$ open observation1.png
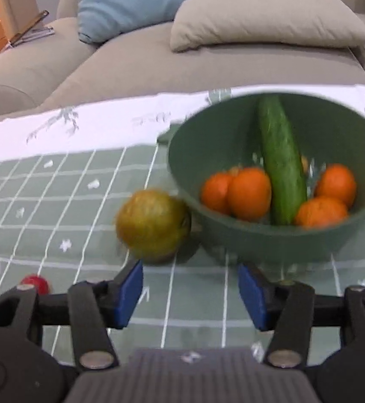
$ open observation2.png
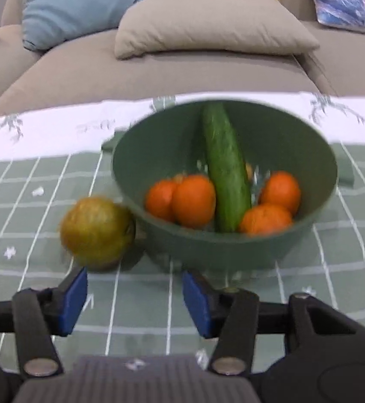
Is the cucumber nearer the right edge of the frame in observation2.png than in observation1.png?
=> no
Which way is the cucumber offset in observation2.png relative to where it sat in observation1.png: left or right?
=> left
